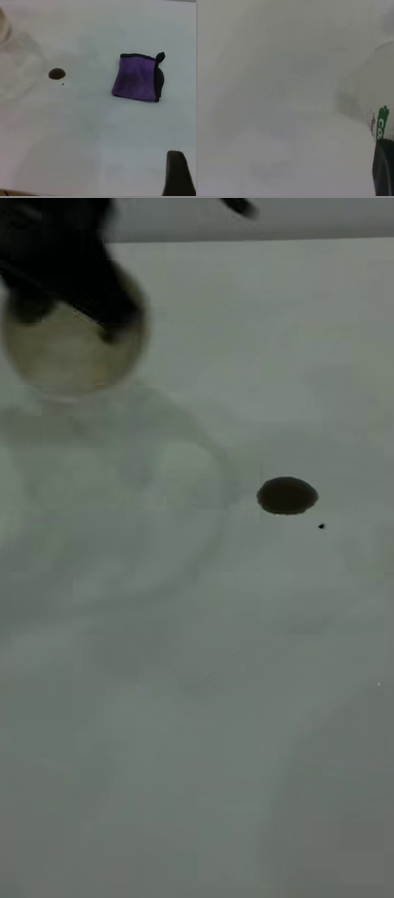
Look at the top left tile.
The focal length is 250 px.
(1) Wider than 2 centimeters? I mean the stain @ x=56, y=73. True or false?
Solution: true
(2) Straight-line distance, the rag @ x=136, y=77 to the stain @ x=56, y=73? Use a full sentence.
Solution: In the real scene, the rag @ x=136, y=77 and the stain @ x=56, y=73 are separated by 19.2 centimeters, point to point.
